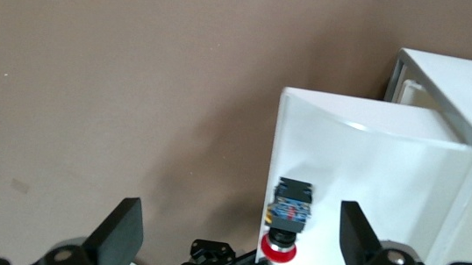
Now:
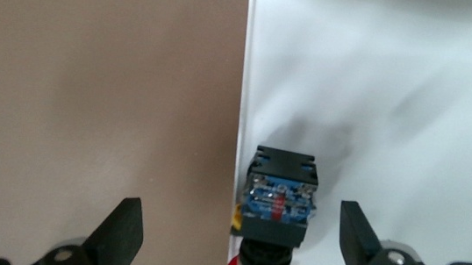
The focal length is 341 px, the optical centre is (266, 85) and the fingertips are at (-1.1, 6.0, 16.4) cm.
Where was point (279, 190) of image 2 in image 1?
[291, 205]
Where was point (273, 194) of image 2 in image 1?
[288, 207]
